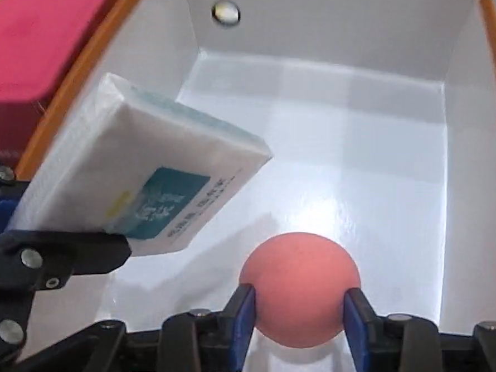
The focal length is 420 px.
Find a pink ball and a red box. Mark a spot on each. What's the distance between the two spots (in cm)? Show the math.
Pink ball: pixel (300, 274), depth ≈ 15.7 cm
Red box: pixel (2, 80), depth ≈ 17.8 cm
Gap in the image plane ≈ 18.7 cm
Depth gap = 17.8 - 15.7 = 2.1 cm
Straight-line distance = √(gap in the image plane² + depth gap²) = √(18.7² + 2.1²) = 18.8 cm
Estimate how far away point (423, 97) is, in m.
0.303
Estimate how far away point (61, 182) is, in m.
0.105
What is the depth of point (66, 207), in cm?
11.3
